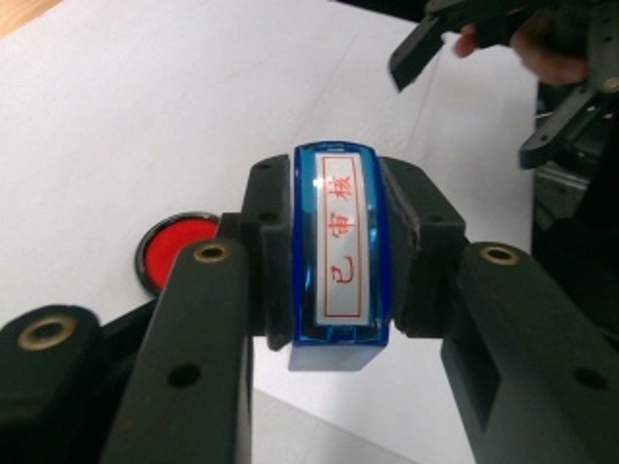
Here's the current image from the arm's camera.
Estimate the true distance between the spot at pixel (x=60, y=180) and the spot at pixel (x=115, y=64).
14.4 cm
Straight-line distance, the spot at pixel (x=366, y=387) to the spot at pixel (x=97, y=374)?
19.7 cm
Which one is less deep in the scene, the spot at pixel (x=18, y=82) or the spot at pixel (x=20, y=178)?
The spot at pixel (x=20, y=178)
